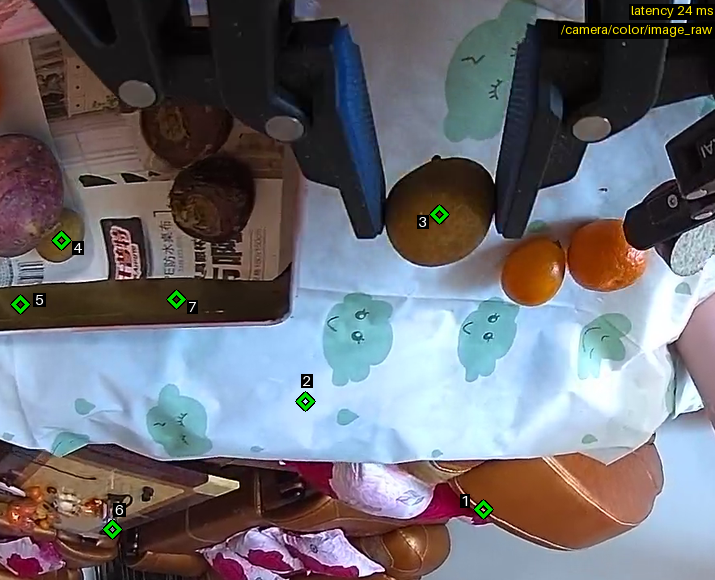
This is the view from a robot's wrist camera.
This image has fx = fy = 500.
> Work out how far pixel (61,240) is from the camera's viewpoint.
It's 21 centimetres away.
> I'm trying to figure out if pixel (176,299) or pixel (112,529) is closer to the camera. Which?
That's pixel (176,299).
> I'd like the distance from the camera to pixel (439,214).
Its depth is about 11 centimetres.
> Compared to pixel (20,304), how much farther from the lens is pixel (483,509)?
94 centimetres more distance.
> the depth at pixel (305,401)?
I'd estimate 31 centimetres.
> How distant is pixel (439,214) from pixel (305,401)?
I get 22 centimetres.
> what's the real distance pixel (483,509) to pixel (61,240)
About 122 centimetres.
